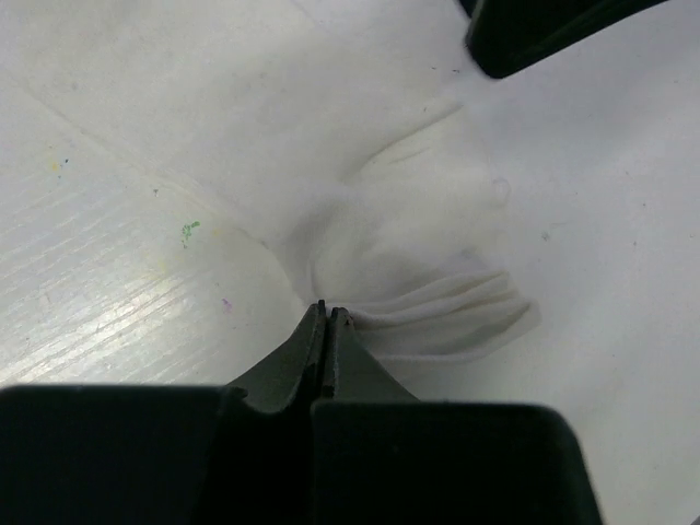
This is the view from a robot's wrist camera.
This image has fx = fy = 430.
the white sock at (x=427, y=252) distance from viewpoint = 169 mm.
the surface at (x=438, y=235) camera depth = 171 mm.
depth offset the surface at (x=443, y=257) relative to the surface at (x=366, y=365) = 79 mm.
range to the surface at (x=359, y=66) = 173 mm.
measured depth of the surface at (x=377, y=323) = 161 mm.
